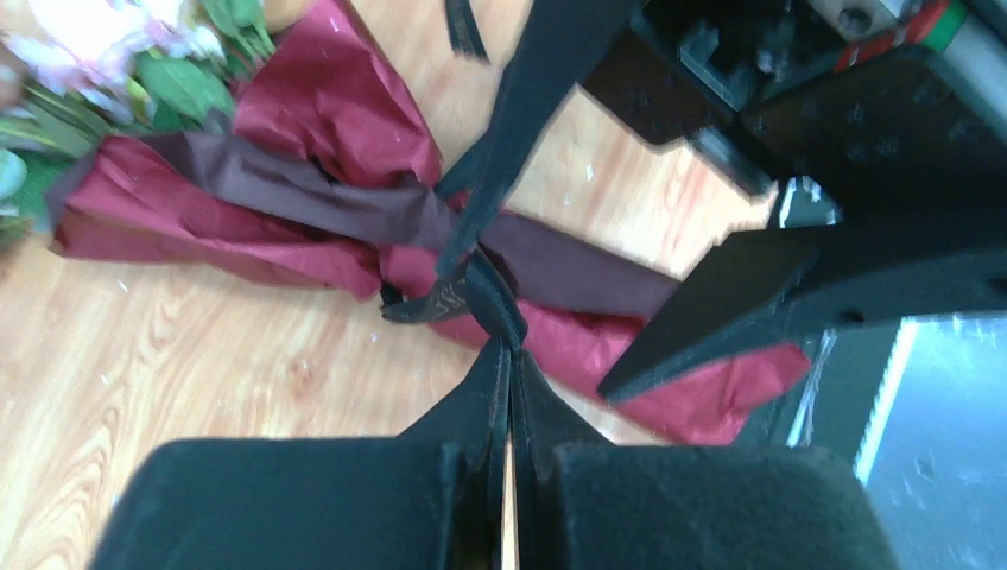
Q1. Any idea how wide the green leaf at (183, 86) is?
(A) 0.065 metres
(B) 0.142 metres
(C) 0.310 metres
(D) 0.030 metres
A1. D

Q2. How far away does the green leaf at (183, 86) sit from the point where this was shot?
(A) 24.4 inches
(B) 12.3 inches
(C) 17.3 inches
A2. B

